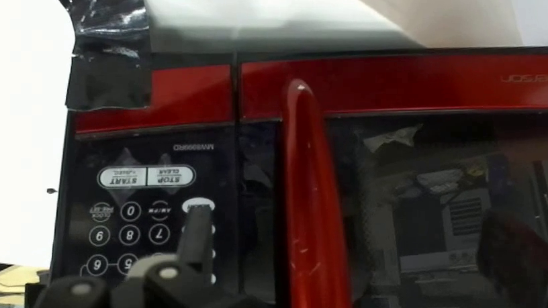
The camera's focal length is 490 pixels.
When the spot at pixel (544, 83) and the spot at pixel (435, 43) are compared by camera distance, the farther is the spot at pixel (435, 43).
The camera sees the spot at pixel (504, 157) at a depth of 28.4 centimetres.
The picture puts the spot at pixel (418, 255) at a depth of 26.8 centimetres.
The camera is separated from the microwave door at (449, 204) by 27.6 centimetres.
